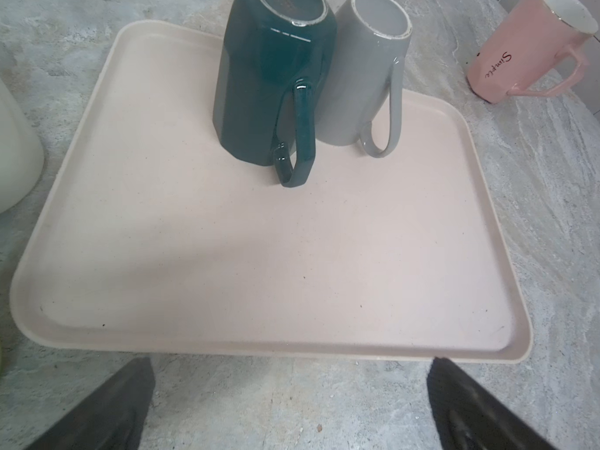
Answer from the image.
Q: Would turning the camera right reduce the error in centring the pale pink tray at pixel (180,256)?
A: No.
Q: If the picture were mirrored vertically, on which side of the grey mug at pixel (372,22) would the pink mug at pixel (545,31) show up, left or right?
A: Right.
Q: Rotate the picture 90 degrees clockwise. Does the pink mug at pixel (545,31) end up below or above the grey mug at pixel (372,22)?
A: Below.
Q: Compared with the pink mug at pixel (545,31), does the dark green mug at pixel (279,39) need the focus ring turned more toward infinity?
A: No.
